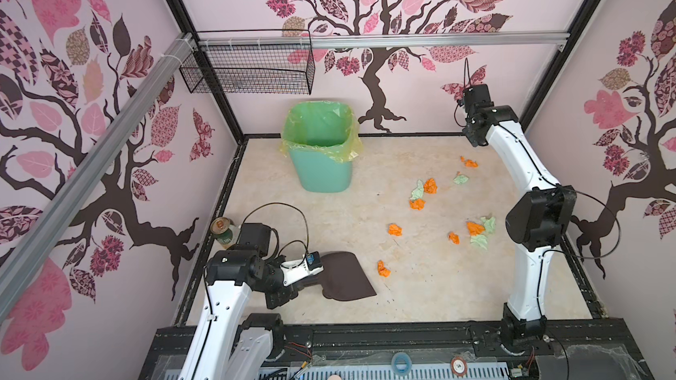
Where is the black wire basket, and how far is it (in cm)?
(289, 69), 81.9 cm
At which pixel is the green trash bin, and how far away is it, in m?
(321, 137), 1.029 m
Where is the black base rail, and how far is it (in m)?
(609, 355), 0.738 m
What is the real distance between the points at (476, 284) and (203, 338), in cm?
70.7
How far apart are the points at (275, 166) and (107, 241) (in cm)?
55.2
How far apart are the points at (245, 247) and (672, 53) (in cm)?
100.8
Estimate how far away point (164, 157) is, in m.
0.819
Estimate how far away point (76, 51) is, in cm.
56.8
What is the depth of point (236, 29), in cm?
90.8
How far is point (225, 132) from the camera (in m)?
1.174
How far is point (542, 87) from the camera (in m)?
1.072
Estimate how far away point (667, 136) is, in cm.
66.3
